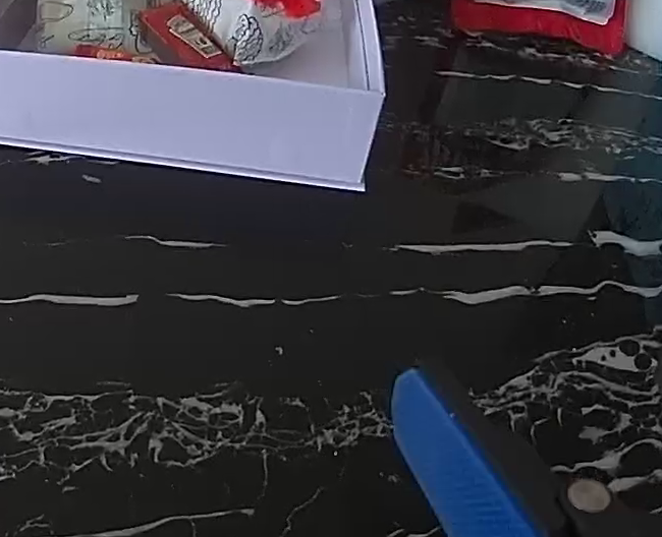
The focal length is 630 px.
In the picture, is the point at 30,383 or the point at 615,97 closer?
the point at 30,383

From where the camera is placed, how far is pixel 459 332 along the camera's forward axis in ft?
0.906

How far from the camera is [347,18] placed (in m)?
0.392

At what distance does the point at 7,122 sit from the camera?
0.280m

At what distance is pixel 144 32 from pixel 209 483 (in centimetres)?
25.1

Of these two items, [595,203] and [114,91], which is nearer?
[114,91]

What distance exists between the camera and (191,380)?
0.773ft

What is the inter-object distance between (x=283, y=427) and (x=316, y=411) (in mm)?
14

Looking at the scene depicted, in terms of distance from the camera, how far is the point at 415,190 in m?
0.327

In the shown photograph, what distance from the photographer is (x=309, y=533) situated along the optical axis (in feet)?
0.684

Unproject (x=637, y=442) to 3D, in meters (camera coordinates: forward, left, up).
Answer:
(0.255, -0.145, -0.082)

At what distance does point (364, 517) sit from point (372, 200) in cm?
16.0

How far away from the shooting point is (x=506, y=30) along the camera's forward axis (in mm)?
461

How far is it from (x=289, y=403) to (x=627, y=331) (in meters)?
0.178

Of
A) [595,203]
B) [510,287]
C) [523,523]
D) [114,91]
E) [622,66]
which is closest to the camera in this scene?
[523,523]

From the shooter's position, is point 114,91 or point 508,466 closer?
point 508,466

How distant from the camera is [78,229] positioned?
0.883 feet

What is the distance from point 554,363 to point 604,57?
1.055ft

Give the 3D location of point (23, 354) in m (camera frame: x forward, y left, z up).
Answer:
(0.225, 0.119, -0.037)

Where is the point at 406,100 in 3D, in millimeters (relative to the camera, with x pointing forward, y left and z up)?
(380, -50, 102)

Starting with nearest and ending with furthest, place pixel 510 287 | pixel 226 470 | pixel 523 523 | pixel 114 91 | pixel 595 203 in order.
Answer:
1. pixel 523 523
2. pixel 226 470
3. pixel 114 91
4. pixel 510 287
5. pixel 595 203

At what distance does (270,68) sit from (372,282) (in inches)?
6.42

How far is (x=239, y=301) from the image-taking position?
263mm
